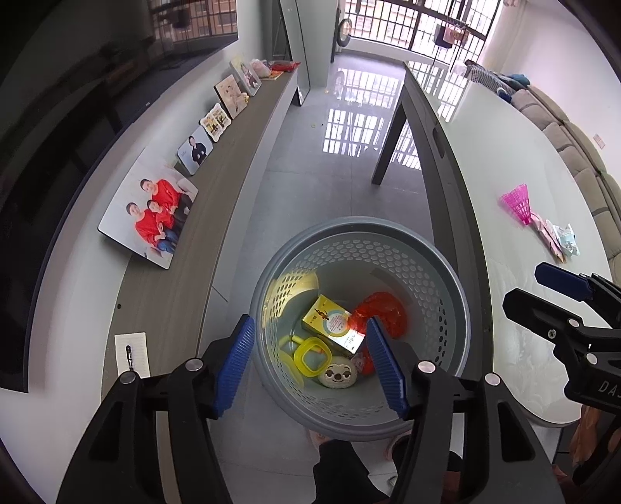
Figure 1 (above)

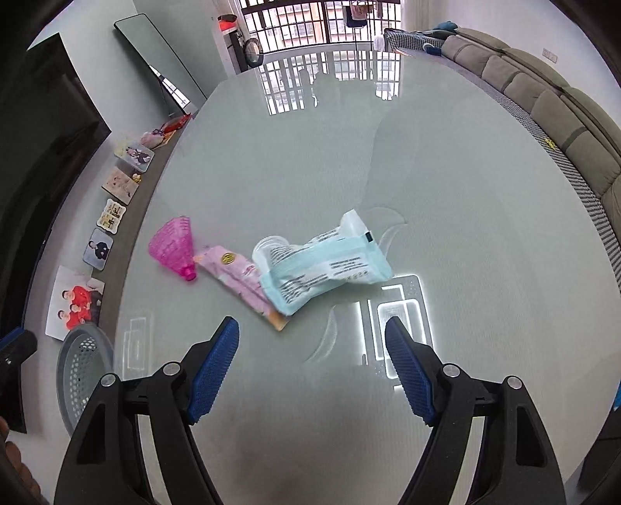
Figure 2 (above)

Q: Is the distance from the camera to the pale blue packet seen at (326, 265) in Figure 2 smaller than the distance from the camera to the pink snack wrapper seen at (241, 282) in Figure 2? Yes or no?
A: Yes.
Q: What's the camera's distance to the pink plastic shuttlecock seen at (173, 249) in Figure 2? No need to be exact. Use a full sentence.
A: The photo places the pink plastic shuttlecock seen at (173, 249) in Figure 2 at a depth of 24 cm.
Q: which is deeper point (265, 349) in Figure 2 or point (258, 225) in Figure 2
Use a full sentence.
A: Depth comparison of point (265, 349) in Figure 2 and point (258, 225) in Figure 2: the farther is point (258, 225) in Figure 2.
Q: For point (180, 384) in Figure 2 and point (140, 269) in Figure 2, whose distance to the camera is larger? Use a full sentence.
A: Of point (180, 384) in Figure 2 and point (140, 269) in Figure 2, the one farther from the camera is point (140, 269) in Figure 2.
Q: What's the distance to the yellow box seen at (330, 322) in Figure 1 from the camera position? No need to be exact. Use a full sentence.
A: The depth at the yellow box seen at (330, 322) in Figure 1 is 42 cm.
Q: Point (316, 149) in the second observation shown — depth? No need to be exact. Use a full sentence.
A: The distance between the camera and point (316, 149) in the second observation shown comes out to 33 cm.
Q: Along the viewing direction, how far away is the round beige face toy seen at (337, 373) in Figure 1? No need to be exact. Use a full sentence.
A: The photo places the round beige face toy seen at (337, 373) in Figure 1 at a depth of 41 cm.
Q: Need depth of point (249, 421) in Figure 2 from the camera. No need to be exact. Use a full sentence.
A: Seen from the camera, point (249, 421) in Figure 2 lies at a depth of 18 cm.
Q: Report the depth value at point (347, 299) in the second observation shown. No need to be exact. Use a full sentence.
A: The estimated depth of point (347, 299) in the second observation shown from the camera is 22 cm.
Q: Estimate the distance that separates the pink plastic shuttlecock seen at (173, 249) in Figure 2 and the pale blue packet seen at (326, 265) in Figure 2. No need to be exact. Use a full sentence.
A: The pink plastic shuttlecock seen at (173, 249) in Figure 2 and the pale blue packet seen at (326, 265) in Figure 2 sit about 17 cm from each other.
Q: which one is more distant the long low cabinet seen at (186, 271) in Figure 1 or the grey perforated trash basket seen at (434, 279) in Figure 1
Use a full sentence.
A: In terms of distance to the camera, between the long low cabinet seen at (186, 271) in Figure 1 and the grey perforated trash basket seen at (434, 279) in Figure 1 the larger belongs to the long low cabinet.
